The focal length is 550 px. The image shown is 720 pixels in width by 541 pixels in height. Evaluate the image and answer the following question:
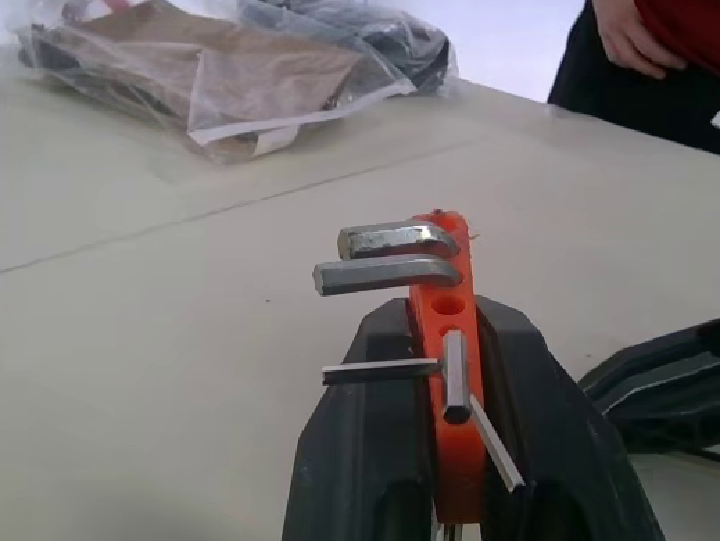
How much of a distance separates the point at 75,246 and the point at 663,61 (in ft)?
2.028

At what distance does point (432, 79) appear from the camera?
572 mm

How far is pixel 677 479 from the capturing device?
6.20 inches

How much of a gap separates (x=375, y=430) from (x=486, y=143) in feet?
1.434

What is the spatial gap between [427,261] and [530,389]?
21mm

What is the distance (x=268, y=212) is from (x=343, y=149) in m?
0.126

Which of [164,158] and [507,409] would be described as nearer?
[507,409]

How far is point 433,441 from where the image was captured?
65mm

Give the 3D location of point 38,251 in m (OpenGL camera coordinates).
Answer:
(-0.127, 0.007, -0.221)

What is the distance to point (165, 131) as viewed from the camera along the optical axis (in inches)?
14.30

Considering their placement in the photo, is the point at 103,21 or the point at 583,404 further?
the point at 103,21

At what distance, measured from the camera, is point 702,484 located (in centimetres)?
15.8

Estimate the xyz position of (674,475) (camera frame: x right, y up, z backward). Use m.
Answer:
(0.095, -0.062, -0.159)

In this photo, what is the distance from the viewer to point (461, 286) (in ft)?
0.263

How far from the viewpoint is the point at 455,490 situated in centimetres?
6.7

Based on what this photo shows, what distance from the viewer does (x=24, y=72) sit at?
1.415 feet

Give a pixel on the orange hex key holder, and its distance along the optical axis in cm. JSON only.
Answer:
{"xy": [450, 383], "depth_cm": 6.7}

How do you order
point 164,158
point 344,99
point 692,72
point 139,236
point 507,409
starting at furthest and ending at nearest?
point 692,72
point 344,99
point 164,158
point 139,236
point 507,409
